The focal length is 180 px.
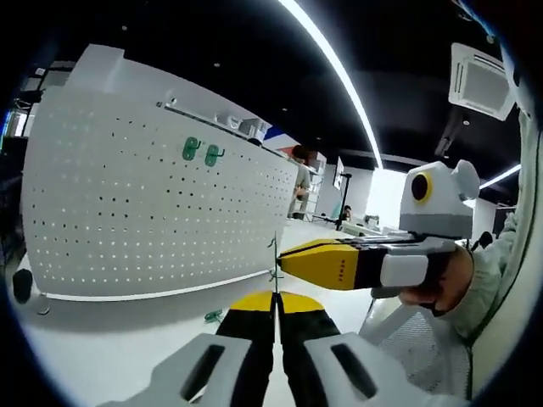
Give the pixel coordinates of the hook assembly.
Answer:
(274,259)

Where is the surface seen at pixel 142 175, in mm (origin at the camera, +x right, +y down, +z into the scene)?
(-222, -52, 240)

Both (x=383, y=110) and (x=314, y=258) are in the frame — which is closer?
(x=314, y=258)

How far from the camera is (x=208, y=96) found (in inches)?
99.68

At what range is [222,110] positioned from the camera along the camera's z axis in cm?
284.0

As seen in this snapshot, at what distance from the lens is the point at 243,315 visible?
7.3 cm

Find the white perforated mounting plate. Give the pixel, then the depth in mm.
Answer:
(153, 211), 269 mm

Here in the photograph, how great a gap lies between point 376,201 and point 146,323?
5855 mm

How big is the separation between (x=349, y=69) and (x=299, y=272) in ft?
8.834

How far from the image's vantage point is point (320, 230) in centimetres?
177.2

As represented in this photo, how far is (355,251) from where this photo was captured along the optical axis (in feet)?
0.310

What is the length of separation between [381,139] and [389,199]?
6.957 ft

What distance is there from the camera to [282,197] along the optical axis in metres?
0.555

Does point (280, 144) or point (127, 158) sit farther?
point (280, 144)

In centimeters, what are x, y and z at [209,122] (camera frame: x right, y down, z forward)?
(-92.5, -121.0, 225.7)

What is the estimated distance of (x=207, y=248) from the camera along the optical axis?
0.382 m

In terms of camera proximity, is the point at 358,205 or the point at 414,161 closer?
the point at 414,161

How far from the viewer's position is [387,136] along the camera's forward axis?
326.3cm

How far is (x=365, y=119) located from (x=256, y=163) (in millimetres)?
2949
